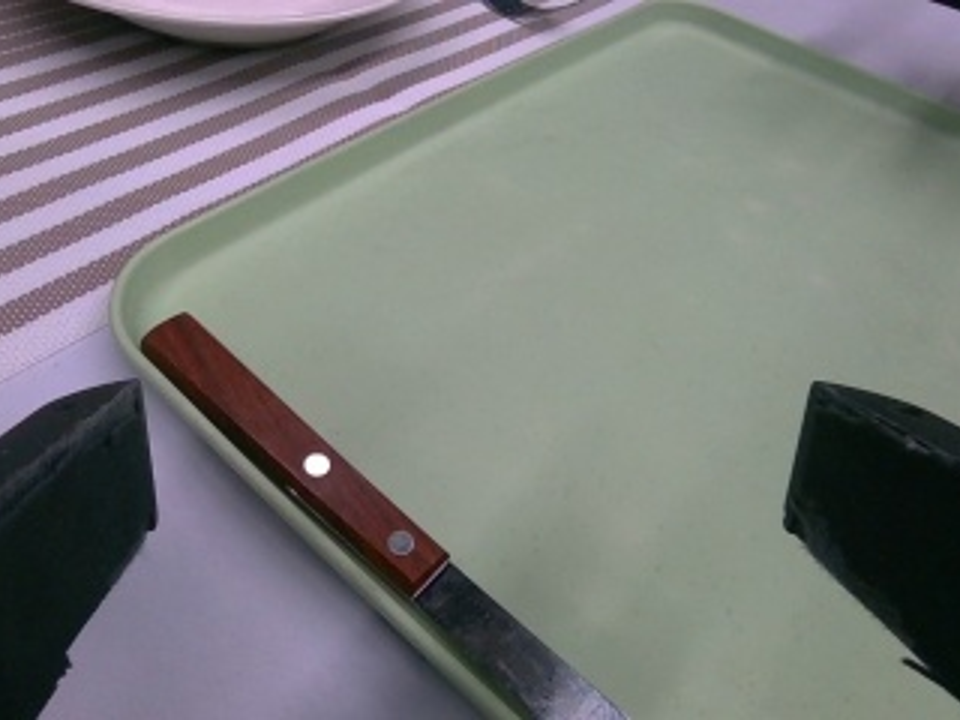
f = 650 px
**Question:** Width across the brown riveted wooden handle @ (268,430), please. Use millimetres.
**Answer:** 15 millimetres, roughly.

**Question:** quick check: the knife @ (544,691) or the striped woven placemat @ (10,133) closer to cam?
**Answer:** The nearer one is the knife.

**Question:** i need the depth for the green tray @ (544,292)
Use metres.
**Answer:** Roughly 0.220 metres from the viewpoint.

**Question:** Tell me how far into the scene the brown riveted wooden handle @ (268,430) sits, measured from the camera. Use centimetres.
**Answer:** Close to 16.3 centimetres.

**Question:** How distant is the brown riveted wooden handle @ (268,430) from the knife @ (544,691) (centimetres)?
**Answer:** 8.6 centimetres or so.

